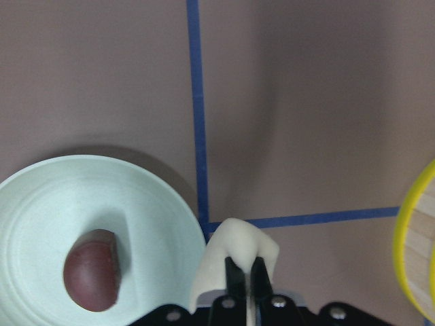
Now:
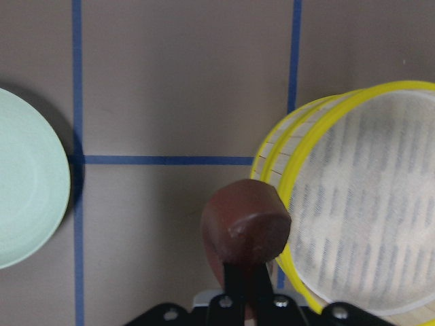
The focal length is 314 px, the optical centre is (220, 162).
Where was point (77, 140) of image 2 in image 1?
[202, 207]
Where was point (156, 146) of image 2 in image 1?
[291, 205]
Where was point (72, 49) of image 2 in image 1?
[192, 102]
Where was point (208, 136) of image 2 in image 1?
[349, 188]
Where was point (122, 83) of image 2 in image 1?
[252, 136]
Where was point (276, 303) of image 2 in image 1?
on the gripper
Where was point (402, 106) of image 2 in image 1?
out of view
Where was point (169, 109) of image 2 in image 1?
[305, 162]
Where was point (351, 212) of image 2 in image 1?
out of view
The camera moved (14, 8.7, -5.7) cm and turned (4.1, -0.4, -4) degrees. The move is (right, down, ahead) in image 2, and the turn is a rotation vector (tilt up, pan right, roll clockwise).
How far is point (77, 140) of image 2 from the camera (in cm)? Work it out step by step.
Same point in image 1: (202, 207)
Lens distortion: small
Corrected for the turn = (202, 207) rotated by (-4.1, 0.4, 4) degrees = (200, 229)
Parallax in x = 200 - 77 = 123 px
Pixels from centre = 200 - 220 = -20 px
Depth = (focal length × move right - pixels from centre × move ahead) / parallax = (314 × 14 - (-20) × (-5.7)) / 123 = (4396 - 114) / 123 = 4282 / 123 = 34.8 cm
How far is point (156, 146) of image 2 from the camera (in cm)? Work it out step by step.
Same point in image 1: (291, 205)
Lens distortion: small
Corrected for the turn = (291, 205) rotated by (-4.1, 0.4, 4) degrees = (290, 233)
Parallax in x = 290 - 156 = 134 px
Pixels from centre = 290 - 220 = 70 px
Depth = (focal length × move right - pixels from centre × move ahead) / parallax = (314 × 14 - 70 × (-5.7)) / 134 = (4396 - (-399)) / 134 = 4795 / 134 = 35.8 cm
